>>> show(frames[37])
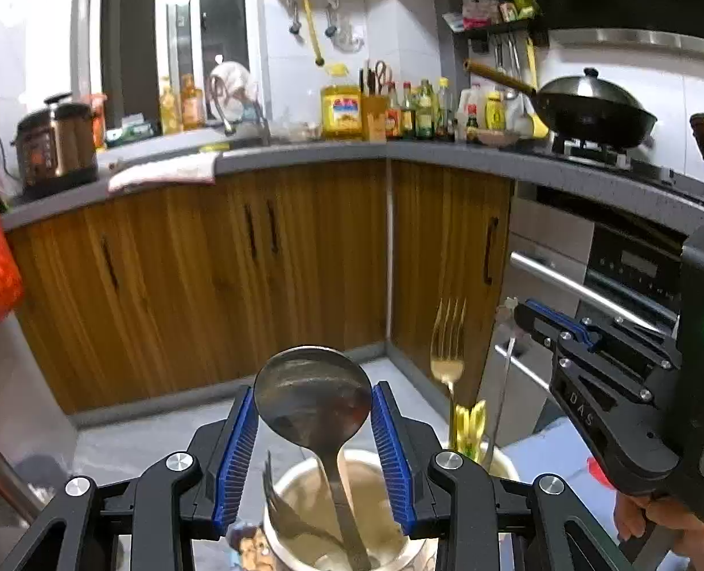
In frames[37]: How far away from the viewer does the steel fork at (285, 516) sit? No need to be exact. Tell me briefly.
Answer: Somewhere near 15 centimeters.
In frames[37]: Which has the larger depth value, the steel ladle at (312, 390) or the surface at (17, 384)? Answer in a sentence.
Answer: The surface at (17, 384) is further away.
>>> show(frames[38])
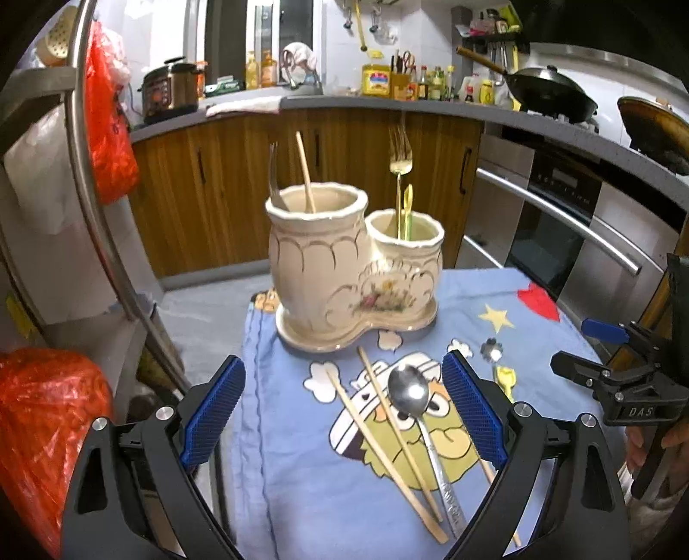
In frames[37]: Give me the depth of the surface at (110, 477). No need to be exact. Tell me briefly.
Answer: Roughly 76 centimeters.
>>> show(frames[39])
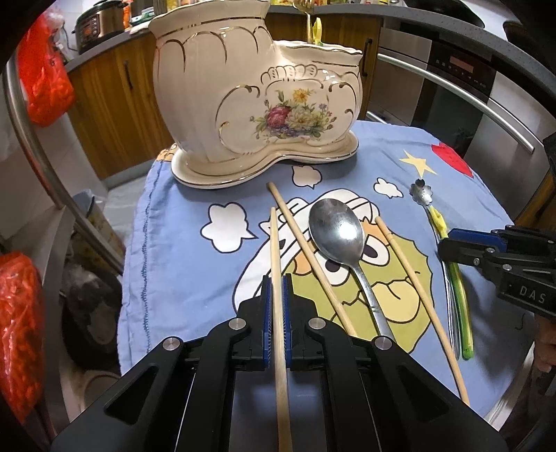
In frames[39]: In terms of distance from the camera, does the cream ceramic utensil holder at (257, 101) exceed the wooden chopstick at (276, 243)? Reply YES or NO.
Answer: NO.
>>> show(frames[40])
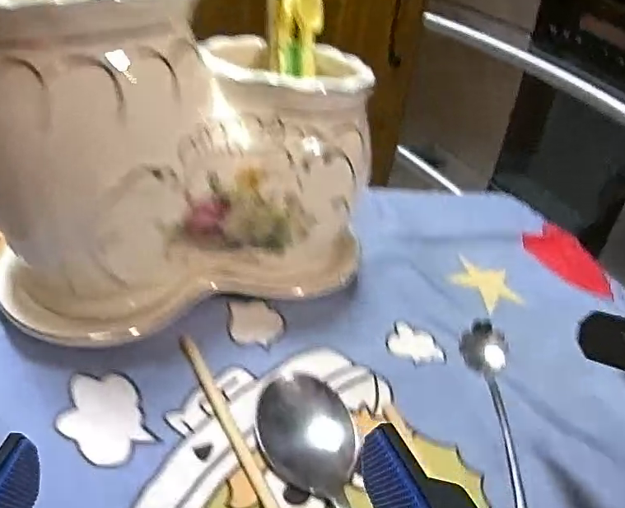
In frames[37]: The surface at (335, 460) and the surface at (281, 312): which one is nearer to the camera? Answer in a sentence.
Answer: The surface at (335, 460) is closer to the camera.
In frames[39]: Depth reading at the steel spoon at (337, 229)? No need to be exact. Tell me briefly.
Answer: Depth: 14 centimeters.
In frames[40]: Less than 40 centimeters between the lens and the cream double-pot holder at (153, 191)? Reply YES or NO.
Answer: YES.
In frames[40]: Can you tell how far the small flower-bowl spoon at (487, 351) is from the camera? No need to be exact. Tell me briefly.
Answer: Maybe 25 centimeters.
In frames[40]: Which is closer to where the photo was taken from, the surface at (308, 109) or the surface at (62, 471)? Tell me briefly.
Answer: Should be the surface at (62, 471).
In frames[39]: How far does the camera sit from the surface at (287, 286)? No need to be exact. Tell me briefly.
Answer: Estimated at 11 centimeters.
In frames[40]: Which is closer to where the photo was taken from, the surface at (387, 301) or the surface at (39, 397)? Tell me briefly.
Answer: The surface at (39, 397), it seems.
